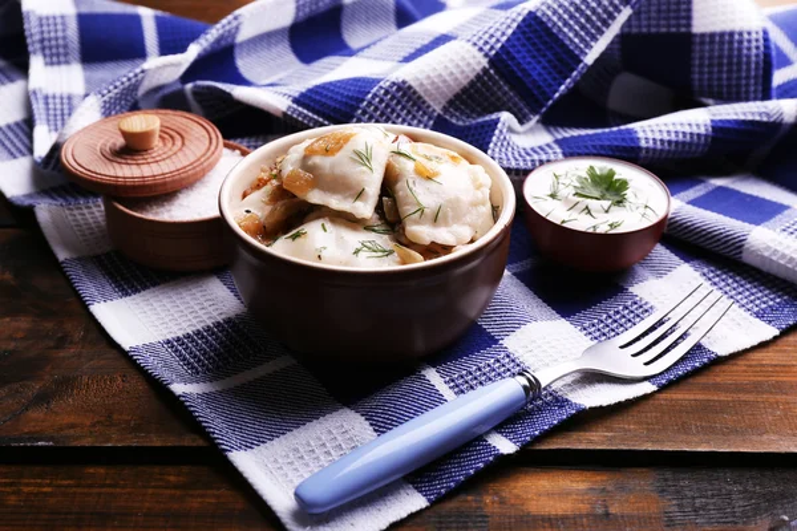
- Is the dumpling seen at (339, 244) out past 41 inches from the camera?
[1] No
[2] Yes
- [1] No
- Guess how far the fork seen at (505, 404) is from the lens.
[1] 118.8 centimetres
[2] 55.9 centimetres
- [2] 55.9 centimetres
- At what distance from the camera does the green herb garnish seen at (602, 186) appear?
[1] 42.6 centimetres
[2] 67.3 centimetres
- [2] 67.3 centimetres
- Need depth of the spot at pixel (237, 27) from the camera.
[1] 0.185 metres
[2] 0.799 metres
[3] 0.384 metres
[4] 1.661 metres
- [2] 0.799 metres
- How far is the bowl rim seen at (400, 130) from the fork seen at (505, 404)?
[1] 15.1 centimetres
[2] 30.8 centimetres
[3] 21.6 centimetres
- [1] 15.1 centimetres
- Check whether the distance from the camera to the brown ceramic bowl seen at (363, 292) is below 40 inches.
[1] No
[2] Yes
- [2] Yes
